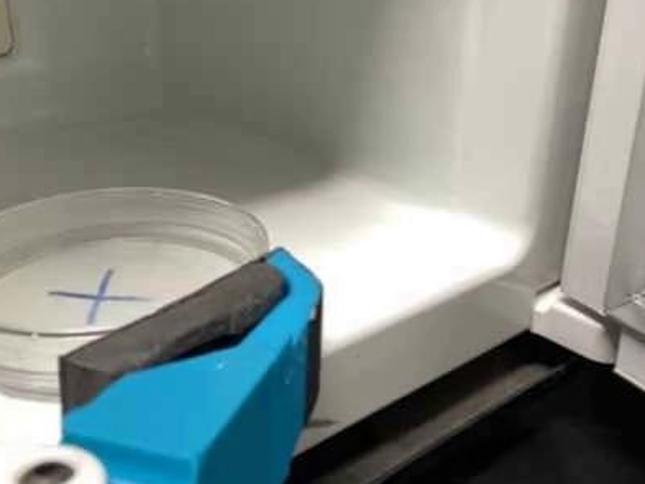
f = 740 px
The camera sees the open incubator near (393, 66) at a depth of 28 centimeters.
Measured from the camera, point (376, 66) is 29 centimeters away.
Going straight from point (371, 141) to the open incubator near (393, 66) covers 3 centimeters.
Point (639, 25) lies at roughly 21 centimeters from the camera.
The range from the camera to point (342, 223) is 28 centimeters.
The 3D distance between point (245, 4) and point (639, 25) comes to 19 centimeters.
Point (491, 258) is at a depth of 25 centimeters.
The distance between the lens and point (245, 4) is 35 centimeters.
